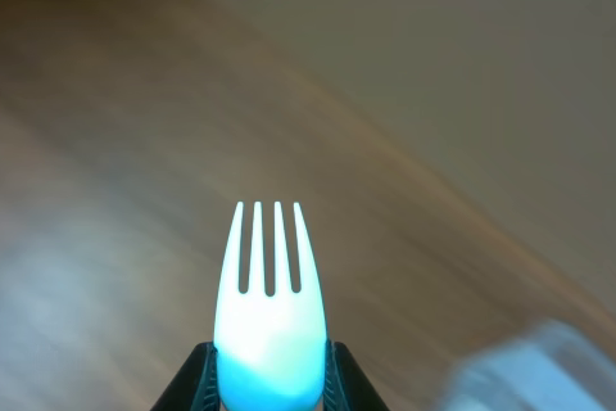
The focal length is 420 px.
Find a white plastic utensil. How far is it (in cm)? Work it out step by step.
Position in the image: (268, 329)
Opposite edges: (216, 323), (324, 323)
Size in the image = 324 - 216 = 108 px
Actual size: about 2.5 cm
Distance from the camera = focal length * actual size / size in the image = 420 * 2.5 / 108 = 9.7 cm
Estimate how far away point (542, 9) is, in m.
0.326
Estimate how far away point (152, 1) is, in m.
0.483
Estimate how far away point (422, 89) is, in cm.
42.9
